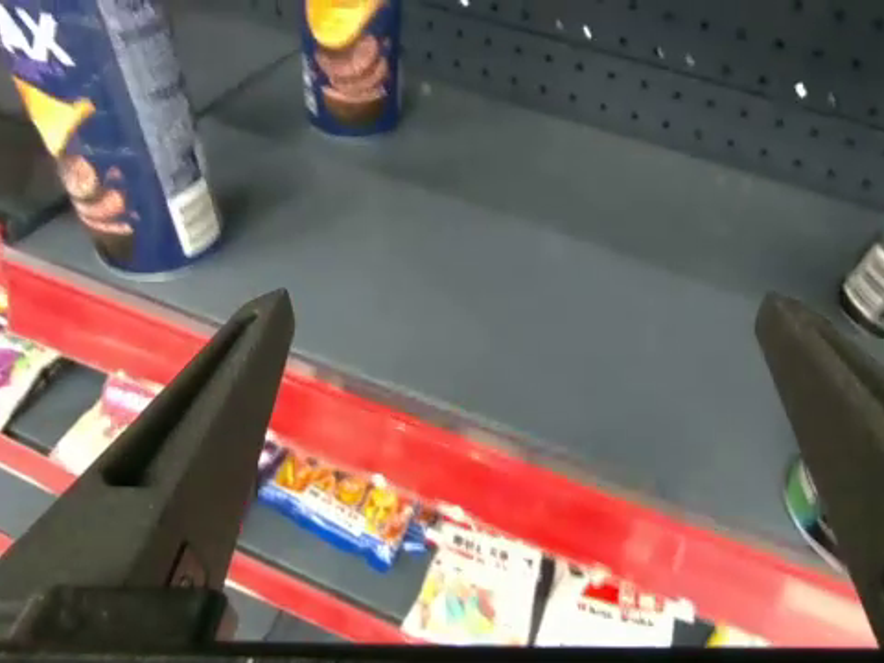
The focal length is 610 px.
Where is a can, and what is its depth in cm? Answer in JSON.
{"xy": [361, 85], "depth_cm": 38.7}
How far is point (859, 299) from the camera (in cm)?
33.8
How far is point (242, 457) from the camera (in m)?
0.100
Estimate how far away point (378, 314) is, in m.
0.315
